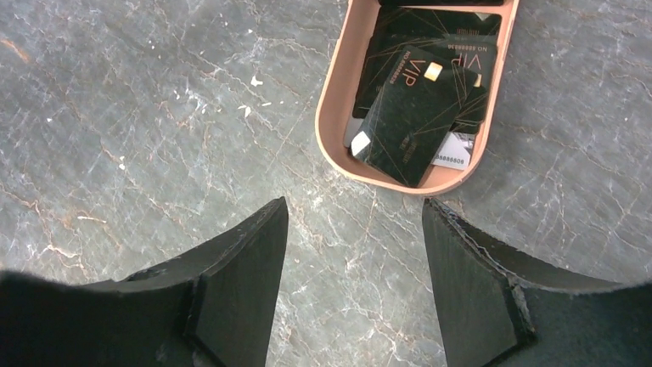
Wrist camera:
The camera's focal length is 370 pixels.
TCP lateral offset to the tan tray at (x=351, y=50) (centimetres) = left by 0.3
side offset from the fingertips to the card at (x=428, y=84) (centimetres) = right by 4.8
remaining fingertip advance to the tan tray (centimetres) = 13.0
